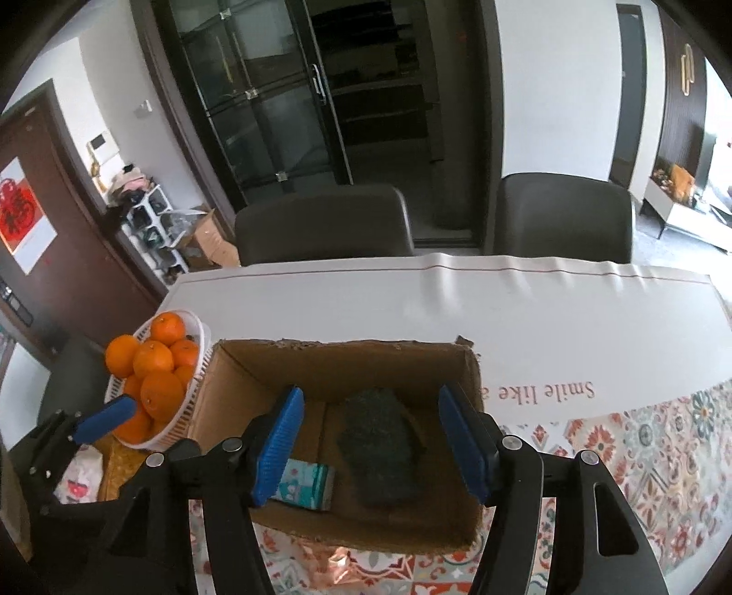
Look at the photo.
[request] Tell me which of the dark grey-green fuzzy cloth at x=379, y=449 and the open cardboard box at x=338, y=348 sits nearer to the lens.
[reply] The open cardboard box.
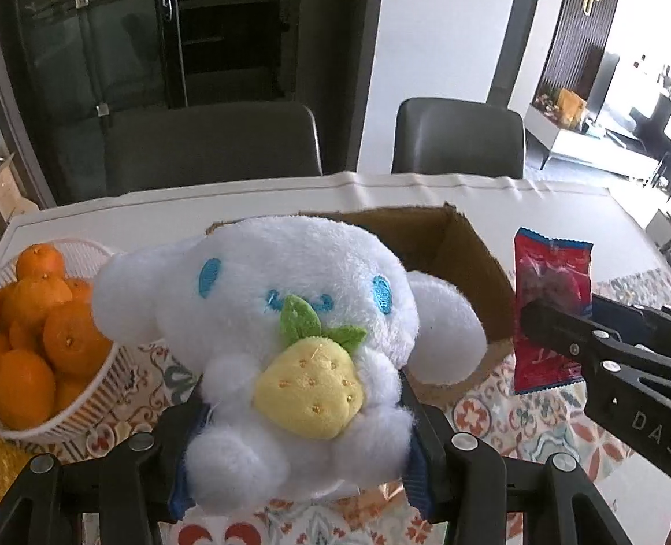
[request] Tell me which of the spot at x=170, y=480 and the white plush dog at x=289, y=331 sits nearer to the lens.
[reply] The spot at x=170, y=480.
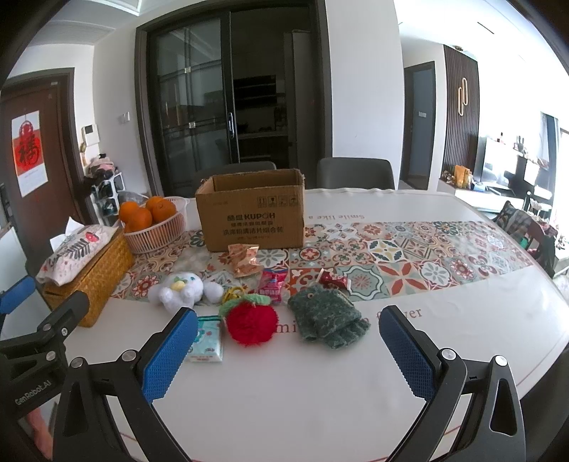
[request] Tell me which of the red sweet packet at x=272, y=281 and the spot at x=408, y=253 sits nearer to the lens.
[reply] The red sweet packet at x=272, y=281.
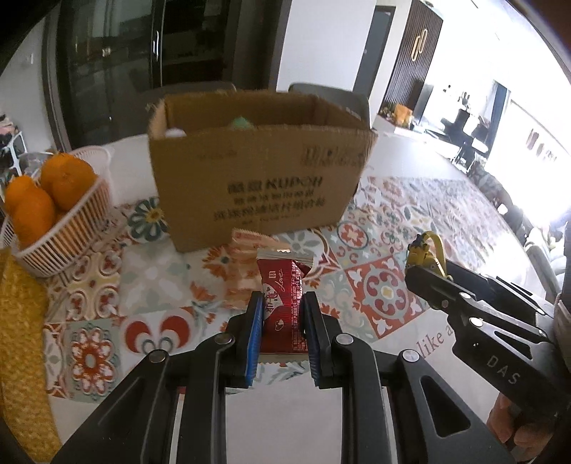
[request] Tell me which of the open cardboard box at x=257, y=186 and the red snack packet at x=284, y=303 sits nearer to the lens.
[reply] The red snack packet.
